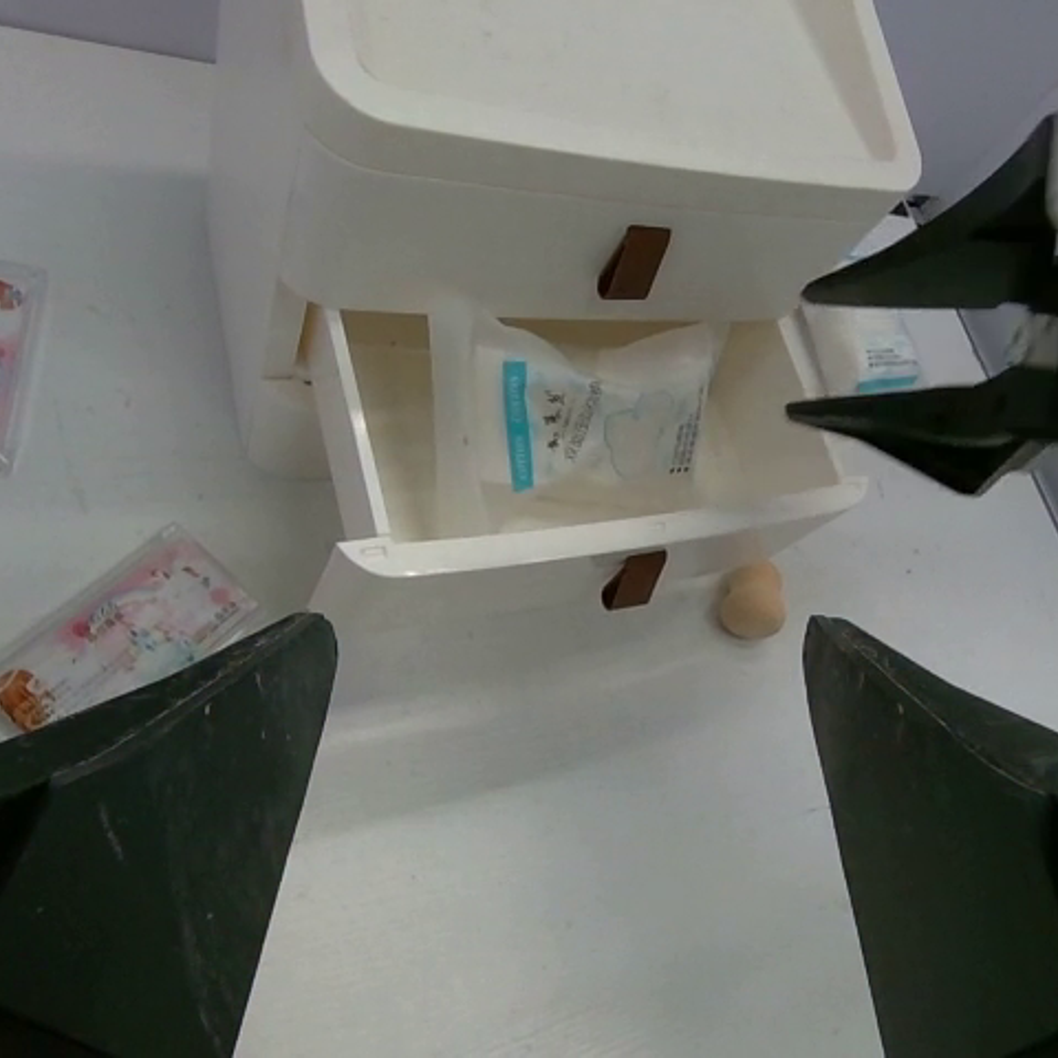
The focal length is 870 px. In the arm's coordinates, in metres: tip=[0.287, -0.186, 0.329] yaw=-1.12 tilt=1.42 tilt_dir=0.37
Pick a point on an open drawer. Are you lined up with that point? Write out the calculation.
Open drawer: at (481, 587)
Going straight down, the gripper lands at: (288, 872)
Gap right in the image ≈ 0.042 m
Gap up in the image ≈ 0.098 m
Image right, in the arm's axes = (cos(yaw), sin(yaw)) = (cos(-1.12), sin(-1.12)) = (0.436, -0.900)
Image up, in the arm's axes = (-sin(yaw), cos(yaw)) = (0.900, 0.436)
Move = gap right × image right + gap up × image up = 0.042 × (0.436, -0.900) + 0.098 × (0.900, 0.436) = (0.107, 0.005) m
Target = tip + move = (0.287, -0.186) + (0.107, 0.005) = (0.394, -0.181) m
Length of the move = √(0.107² + 0.005²) = 0.107 m
Lined up (within 0.02 m)? 0.107 ≥ 0.02, so no
